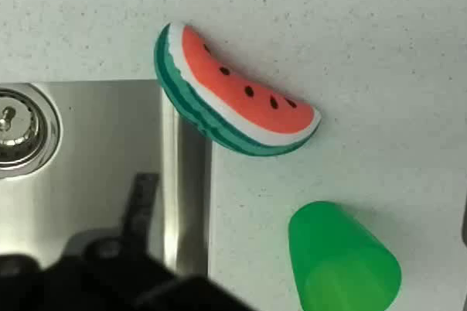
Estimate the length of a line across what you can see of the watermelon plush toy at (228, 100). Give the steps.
Real span ≈ 12.1 cm
Edge pixels: (154, 52), (299, 146)
Span in pixels = √((299 - 154)² + (146 - 52)²) = 173 px
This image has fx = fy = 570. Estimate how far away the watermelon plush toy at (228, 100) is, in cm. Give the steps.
Depth = focal length · real span / span in pixels = 570 · 12.1 / 173 = 39.9 cm
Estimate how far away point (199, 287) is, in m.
0.097
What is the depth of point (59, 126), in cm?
59.2
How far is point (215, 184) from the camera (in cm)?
45.7
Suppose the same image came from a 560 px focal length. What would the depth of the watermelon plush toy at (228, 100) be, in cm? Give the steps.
Depth = focal length · real span / span in pixels = 560 · 12.1 / 173 = 39.2 cm
